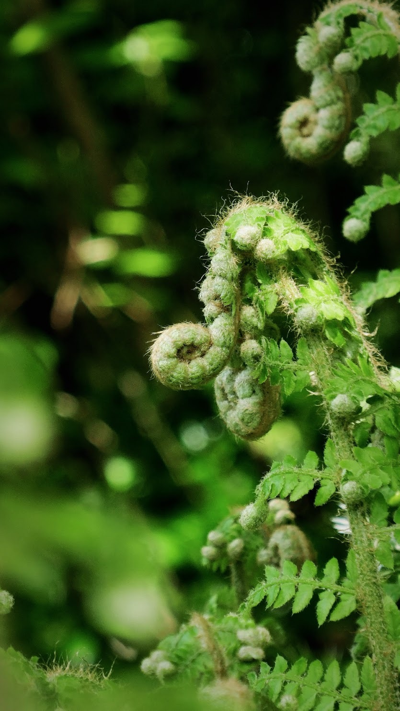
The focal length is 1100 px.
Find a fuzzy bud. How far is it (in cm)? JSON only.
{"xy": [245, 402], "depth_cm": 40.2}
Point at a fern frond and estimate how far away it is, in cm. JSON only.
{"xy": [305, 589], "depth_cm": 39.9}
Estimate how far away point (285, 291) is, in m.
0.401
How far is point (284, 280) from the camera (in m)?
0.403
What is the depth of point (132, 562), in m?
0.232
